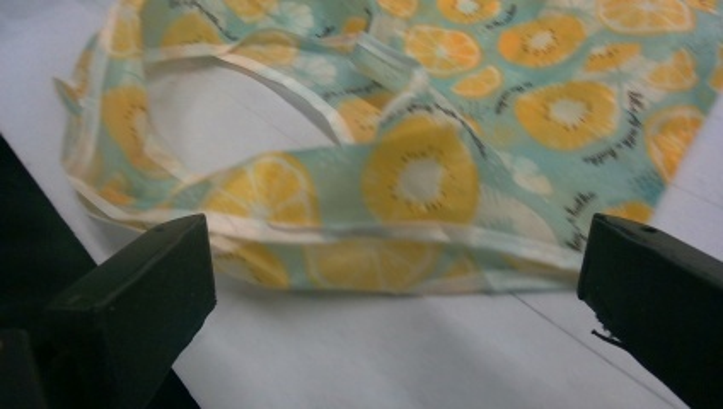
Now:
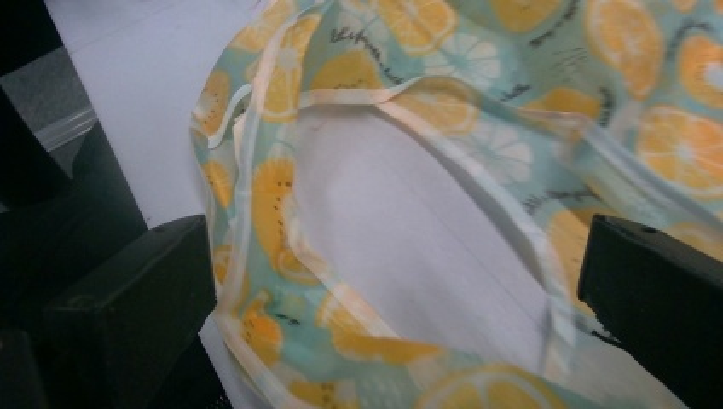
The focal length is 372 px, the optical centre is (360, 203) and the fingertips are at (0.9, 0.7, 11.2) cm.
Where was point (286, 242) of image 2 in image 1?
[142, 148]
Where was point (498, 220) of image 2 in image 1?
[305, 110]
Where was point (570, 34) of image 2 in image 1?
out of view
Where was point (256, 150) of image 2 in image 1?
[107, 78]
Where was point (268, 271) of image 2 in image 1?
[126, 165]
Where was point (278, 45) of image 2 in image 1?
[120, 4]
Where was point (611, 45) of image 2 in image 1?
out of view
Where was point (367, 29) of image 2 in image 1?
[204, 2]
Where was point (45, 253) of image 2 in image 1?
out of view
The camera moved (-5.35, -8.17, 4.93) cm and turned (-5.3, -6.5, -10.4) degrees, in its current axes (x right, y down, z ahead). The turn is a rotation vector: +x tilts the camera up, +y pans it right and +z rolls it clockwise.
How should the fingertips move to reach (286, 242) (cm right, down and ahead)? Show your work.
Same point in image 1: (142, 148)
Lens distortion: small
With the camera's turn undone = (142, 148) rotated by (5.3, 6.5, 10.4) degrees = (207, 83)
Shift in y = 83 - 242 = -159 px
Pixels from centre = 83 - 203 = -120 px
Depth = (focal length × move down - pixels from centre × move ahead) / shift = (372 × (-8.17) - (-120) × 4.93) / (-159) = (-3039.24 - (-591.6)) / (-159) = -2447.64 / (-159) = 15.4 cm
Right of the camera = (x - centre x) × depth / focal length = (286 - 360) × 15.4 / 372 = -3.1 cm
Down from the camera = (y - centre y) × depth / focal length = (242 - 203) × 15.4 / 372 = 1.6 cm
Offset = (right, down, depth) - fingertips = (-3.1, 1.6, 15.4) - (0.9, 0.7, 11.2) = (-4.0, 0.9, 4.2) cm
Is that point where the fingertips would close? no
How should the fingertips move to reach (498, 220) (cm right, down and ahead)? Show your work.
Same point in image 1: (305, 110)
Lens distortion: small
With the camera's turn undone = (305, 110) rotated by (5.3, 6.5, 10.4) degrees = (368, 69)
Shift in y = 69 - 220 = -151 px
Pixels from centre = 69 - 203 = -134 px
Depth = (focal length × move down - pixels from centre × move ahead) / shift = (372 × (-8.17) - (-134) × 4.93) / (-151) = (-3039.24 - (-660.62)) / (-151) = -2378.62 / (-151) = 15.8 cm
Right of the camera = (x - centre x) × depth / focal length = (498 - 360) × 15.8 / 372 = 5.9 cm
Down from the camera = (y - centre y) × depth / focal length = (220 - 203) × 15.8 / 372 = 0.7 cm
Offset = (right, down, depth) - fingertips = (5.9, 0.7, 15.8) - (0.9, 0.7, 11.2) = (5.0, 0.0, 4.6) cm
Is that point where the fingertips would close? no
